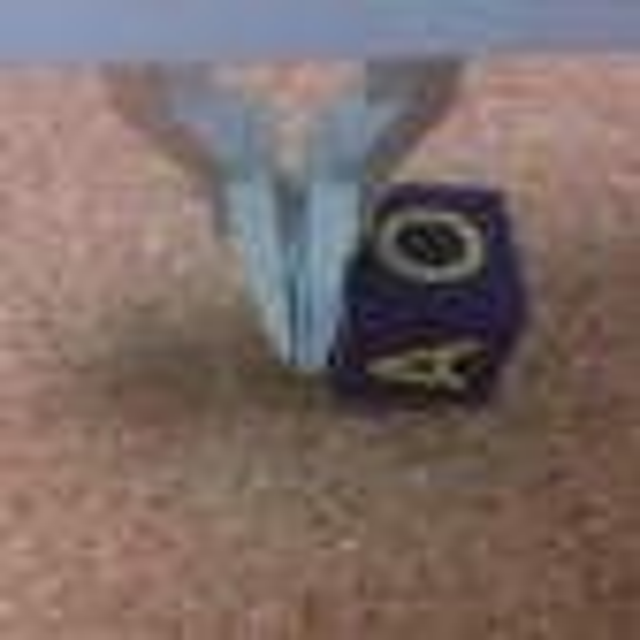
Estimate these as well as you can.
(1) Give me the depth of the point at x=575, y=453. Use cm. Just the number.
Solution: 17
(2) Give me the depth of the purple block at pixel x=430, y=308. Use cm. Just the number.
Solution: 17
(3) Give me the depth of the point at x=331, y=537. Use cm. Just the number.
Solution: 16
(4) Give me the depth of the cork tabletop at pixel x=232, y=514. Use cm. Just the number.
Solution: 17
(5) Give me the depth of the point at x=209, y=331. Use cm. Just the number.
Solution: 20
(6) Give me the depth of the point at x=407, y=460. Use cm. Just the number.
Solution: 17
